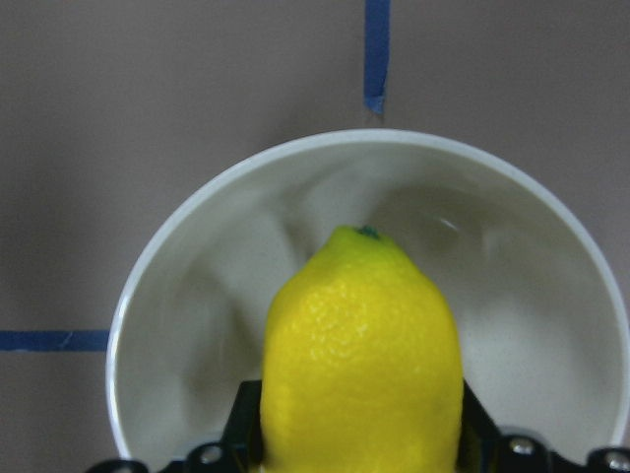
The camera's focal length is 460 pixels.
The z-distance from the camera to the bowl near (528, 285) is 15.8 centimetres.
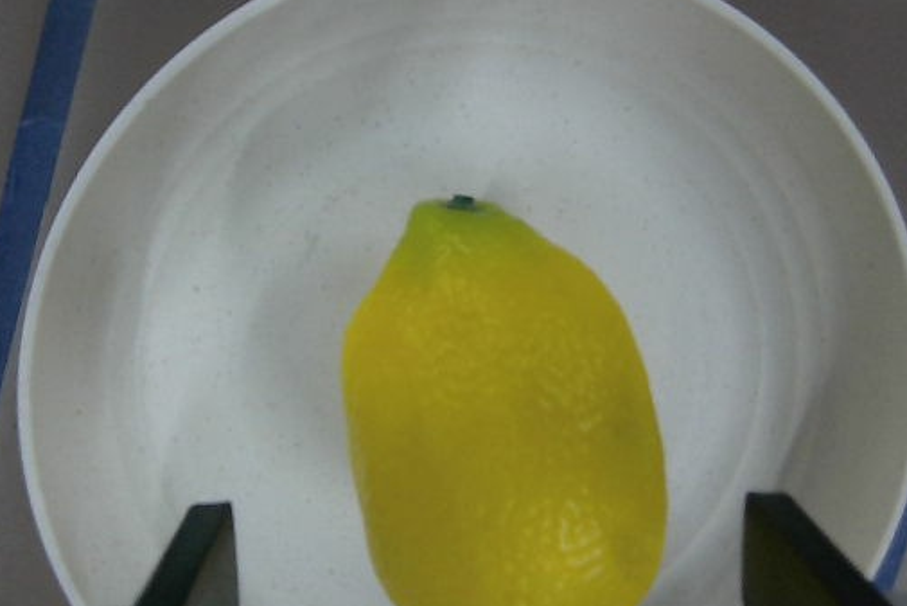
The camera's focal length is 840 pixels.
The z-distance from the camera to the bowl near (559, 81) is 19.3 centimetres.
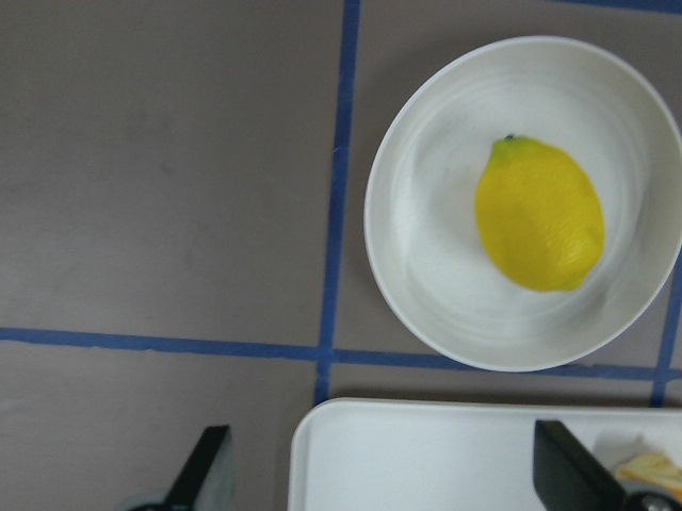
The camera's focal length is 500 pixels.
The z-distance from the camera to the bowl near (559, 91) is 30.0 centimetres.
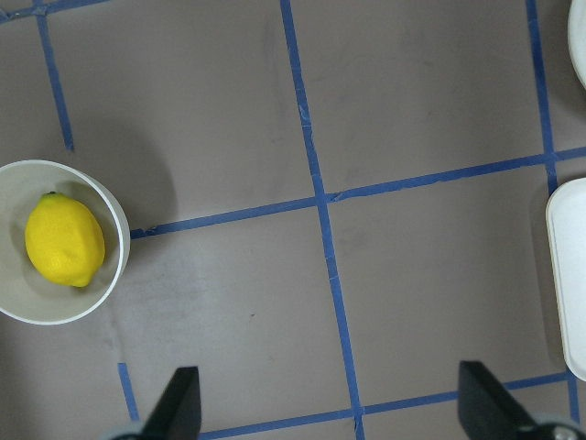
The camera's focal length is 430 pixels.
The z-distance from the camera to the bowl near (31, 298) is 40.9 centimetres.
